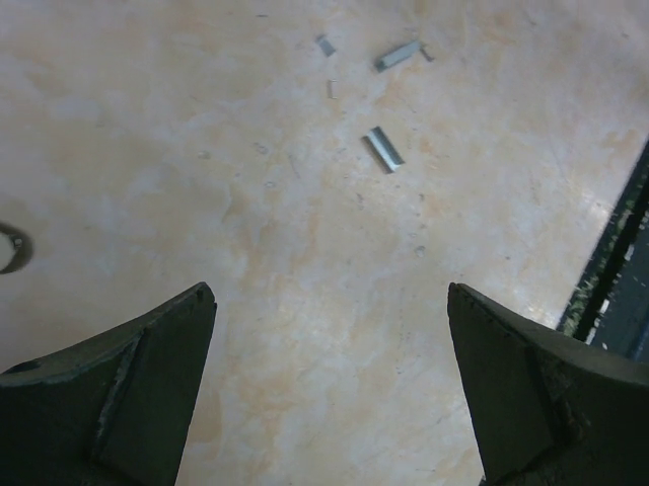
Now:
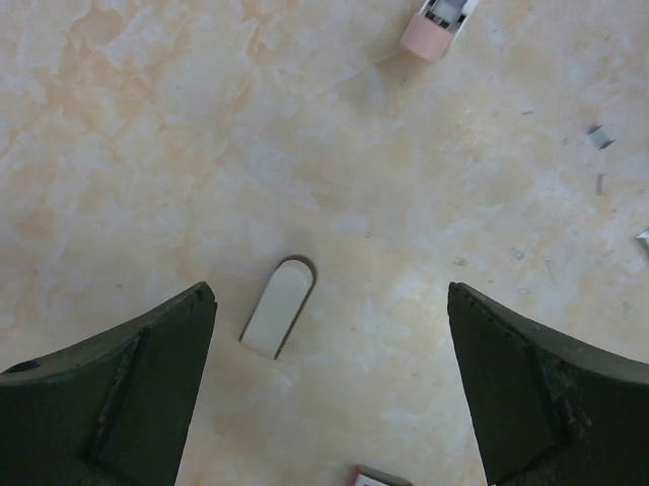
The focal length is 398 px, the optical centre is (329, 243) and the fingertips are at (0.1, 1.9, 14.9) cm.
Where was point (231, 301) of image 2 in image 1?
out of view
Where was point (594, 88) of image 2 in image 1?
[319, 3]
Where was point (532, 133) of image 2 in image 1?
[267, 35]
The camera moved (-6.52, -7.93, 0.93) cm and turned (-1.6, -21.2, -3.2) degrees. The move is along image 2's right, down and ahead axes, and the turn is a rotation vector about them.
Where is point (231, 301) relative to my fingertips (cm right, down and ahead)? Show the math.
In image 1: out of view, so can't triangulate
Depth by eye ~ 26.5 cm
Right of the camera = (x - centre x) * depth / focal length = (231 - 329) * 26.5 / 398 = -6.5 cm
Down from the camera = (y - centre y) * depth / focal length = (301 - 243) * 26.5 / 398 = 3.9 cm
From the fingertips = (right, down, depth) - fingertips = (-6.5, 3.9, 26.5) - (0.1, 1.9, 14.9) = (-6.6, 2.0, 11.6) cm
Between the fingers? no
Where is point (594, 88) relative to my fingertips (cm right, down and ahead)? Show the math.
In image 1: (319, 3)
Lens distortion: small
Corrected for the turn = (319, 3) rotated by (1.6, 21.2, 3.2) degrees = (489, -26)
Disparity in y = -26 - 88 = -114 px
Pixels from centre = -26 - 243 = -269 px
Depth = (focal length * move down - pixels from centre * move ahead) / disparity = (398 * (-7.93) - (-269) * 0.93) / (-114) = (-3156.14 - (-250.17)) / (-114) = -2905.97 / (-114) = 25.5 cm
Right of the camera ~ 17.3 cm
Down from the camera ~ -10.1 cm
From the fingertips = (right, down, depth) - fingertips = (17.3, -10.1, 25.5) - (0.1, 1.9, 14.9) = (17.2, -12.0, 10.6) cm
Between the fingers? no
